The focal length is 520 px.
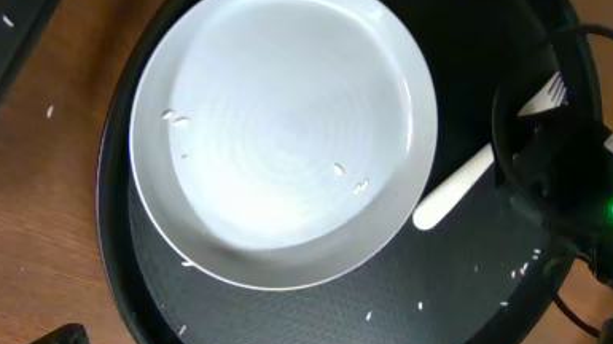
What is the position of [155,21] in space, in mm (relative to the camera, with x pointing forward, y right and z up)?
(272, -77, 77)

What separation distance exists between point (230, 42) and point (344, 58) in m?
0.07

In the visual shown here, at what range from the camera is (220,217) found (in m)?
0.32

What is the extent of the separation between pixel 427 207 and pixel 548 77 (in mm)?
137

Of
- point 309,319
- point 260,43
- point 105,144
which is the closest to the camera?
point 105,144

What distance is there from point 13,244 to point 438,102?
0.27m

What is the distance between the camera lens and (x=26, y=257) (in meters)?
0.29

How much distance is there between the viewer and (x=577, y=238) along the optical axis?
0.886 feet

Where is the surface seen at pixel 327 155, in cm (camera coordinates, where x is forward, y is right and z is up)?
(33.3, 1.4, 1.1)

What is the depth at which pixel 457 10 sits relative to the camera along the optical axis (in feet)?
1.11

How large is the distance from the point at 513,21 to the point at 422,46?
76 millimetres

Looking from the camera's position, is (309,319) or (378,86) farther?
(309,319)

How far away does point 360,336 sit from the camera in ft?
1.24

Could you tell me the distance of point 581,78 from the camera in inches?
14.73

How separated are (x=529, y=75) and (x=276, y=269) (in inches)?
9.08

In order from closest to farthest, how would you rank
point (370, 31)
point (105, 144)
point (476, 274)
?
point (105, 144)
point (370, 31)
point (476, 274)

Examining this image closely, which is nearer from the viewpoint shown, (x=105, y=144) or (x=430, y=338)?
(x=105, y=144)

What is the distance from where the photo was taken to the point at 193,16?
27.6cm

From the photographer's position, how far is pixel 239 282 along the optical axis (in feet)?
1.08

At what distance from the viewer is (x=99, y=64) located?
28.1 centimetres

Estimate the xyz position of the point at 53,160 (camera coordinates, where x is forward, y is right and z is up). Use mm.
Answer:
(285, -133, 6)

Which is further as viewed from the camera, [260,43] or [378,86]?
[378,86]

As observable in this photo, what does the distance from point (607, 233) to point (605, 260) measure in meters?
0.01
